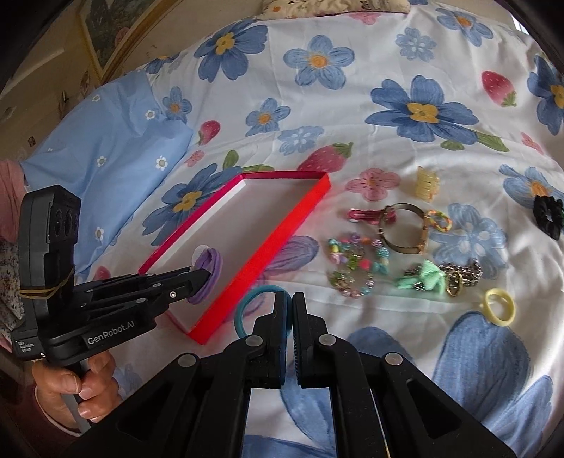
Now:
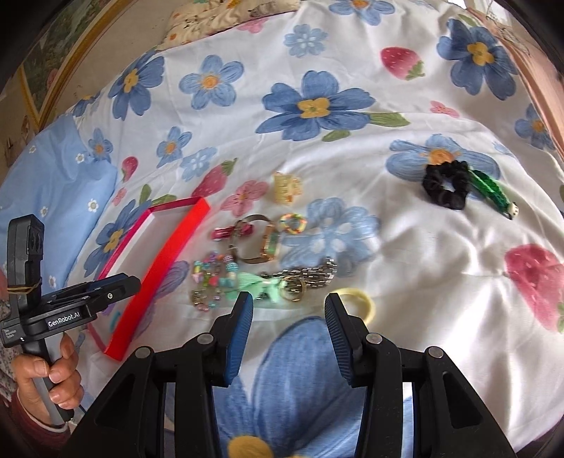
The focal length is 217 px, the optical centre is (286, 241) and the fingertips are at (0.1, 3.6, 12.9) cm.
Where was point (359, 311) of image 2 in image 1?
[504, 311]
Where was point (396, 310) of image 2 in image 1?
[525, 313]
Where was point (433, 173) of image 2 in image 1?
[542, 204]
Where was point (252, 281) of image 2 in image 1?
[431, 270]
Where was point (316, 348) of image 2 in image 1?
[478, 340]
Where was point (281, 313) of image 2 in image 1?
[445, 306]
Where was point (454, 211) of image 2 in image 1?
[553, 240]
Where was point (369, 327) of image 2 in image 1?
[511, 325]
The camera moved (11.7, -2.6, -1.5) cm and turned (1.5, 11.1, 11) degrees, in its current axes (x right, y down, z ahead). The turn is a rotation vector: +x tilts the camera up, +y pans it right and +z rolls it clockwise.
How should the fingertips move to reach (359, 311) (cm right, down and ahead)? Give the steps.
In image 1: (504, 311)
Lens distortion: too large to triangulate
Depth ≈ 15.6 cm
Right of the camera ≈ 5.7 cm
Down from the camera ≈ 5.5 cm
From the fingertips = (right, down, depth) − fingertips = (5.7, 5.5, 15.6) − (0.1, 3.6, 12.9) = (5.6, 1.9, 2.7) cm
Is that point where the fingertips would close? no
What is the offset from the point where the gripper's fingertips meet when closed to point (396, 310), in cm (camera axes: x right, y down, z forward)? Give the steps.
In image 1: (525, 313)
Lens distortion: too large to triangulate
Depth ≈ 14.5 cm
Right of the camera ≈ 8.4 cm
Down from the camera ≈ 5.3 cm
From the fingertips = (right, down, depth) − fingertips = (8.4, 5.3, 14.5) − (0.1, 3.6, 12.9) = (8.3, 1.7, 1.6) cm
Is that point where the fingertips would close? no
